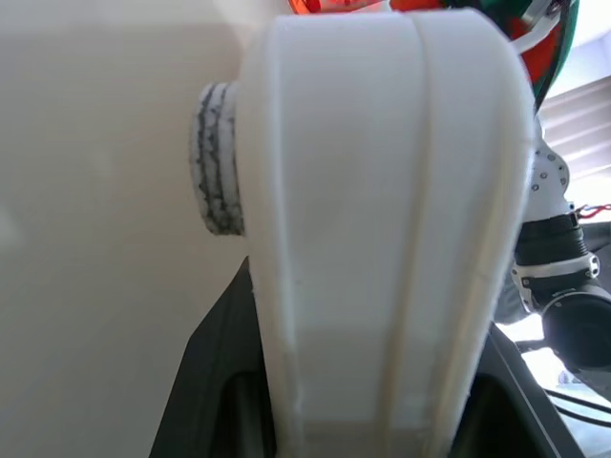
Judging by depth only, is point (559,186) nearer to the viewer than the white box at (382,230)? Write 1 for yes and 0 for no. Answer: 0
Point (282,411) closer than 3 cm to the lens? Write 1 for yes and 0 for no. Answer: 0
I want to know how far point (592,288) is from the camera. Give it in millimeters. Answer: I'd say 296 mm.
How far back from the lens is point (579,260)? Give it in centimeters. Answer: It's roughly 29.9 cm from the lens.
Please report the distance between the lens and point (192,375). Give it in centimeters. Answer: Point (192,375) sits about 6.1 cm away.
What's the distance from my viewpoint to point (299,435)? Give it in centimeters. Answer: Approximately 6.1 cm.
